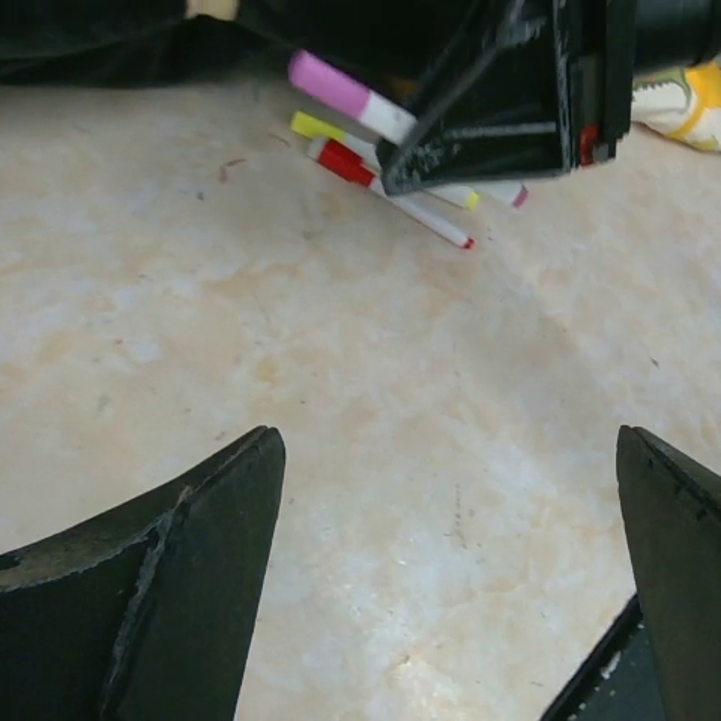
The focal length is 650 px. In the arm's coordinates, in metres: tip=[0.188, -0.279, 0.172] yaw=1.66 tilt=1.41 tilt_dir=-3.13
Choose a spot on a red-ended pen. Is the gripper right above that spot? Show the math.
Red-ended pen: pixel (334, 156)
Spot straight below the gripper: (285, 577)
Gap right in the image ≈ -0.008 m (measured parallel to the ground, though from here the point appears right of the landing spot)
Gap up in the image ≈ 0.230 m
Image right, in the arm's axes = (cos(yaw), sin(yaw)) = (cos(1.66), sin(1.66)) = (-0.089, 0.996)
Image up, in the arm's axes = (-sin(yaw), cos(yaw)) = (-0.996, -0.089)
Move = gap right × image right + gap up × image up = -0.008 × (-0.089, 0.996) + 0.230 × (-0.996, -0.089) = (-0.228, -0.028) m
Goal = tip + move = (0.188, -0.279) + (-0.228, -0.028) = (-0.040, -0.307) m
Length of the move = √((-0.228)² + (-0.028)²) = 0.230 m
Lined up (within 0.02 m)? 0.230 ≥ 0.02, so no
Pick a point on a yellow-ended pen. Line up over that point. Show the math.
Yellow-ended pen: pixel (308, 126)
Spot straight below the gripper: (285, 577)
Gap right in the image ≈ -0.024 m (measured parallel to the ground, though from here the point appears right of the landing spot)
Gap up in the image ≈ 0.247 m
Image right, in the arm's axes = (cos(yaw), sin(yaw)) = (cos(1.66), sin(1.66)) = (-0.089, 0.996)
Image up, in the arm's axes = (-sin(yaw), cos(yaw)) = (-0.996, -0.089)
Move = gap right × image right + gap up × image up = -0.024 × (-0.089, 0.996) + 0.247 × (-0.996, -0.089) = (-0.244, -0.046) m
Goal = tip + move = (0.188, -0.279) + (-0.244, -0.046) = (-0.056, -0.325) m
Length of the move = √((-0.244)² + (-0.046)²) = 0.248 m
Lined up before the move (within 0.02 m)? 0.248 ≥ 0.02, so no
